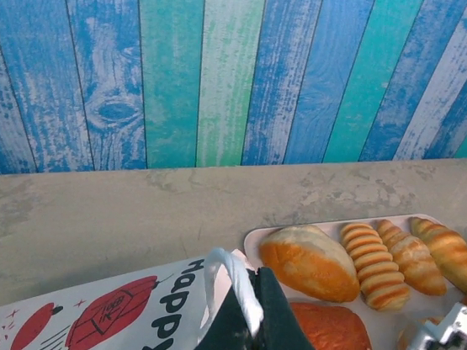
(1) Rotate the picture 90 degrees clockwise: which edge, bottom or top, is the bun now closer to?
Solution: bottom
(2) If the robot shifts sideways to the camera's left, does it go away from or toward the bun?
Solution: away from
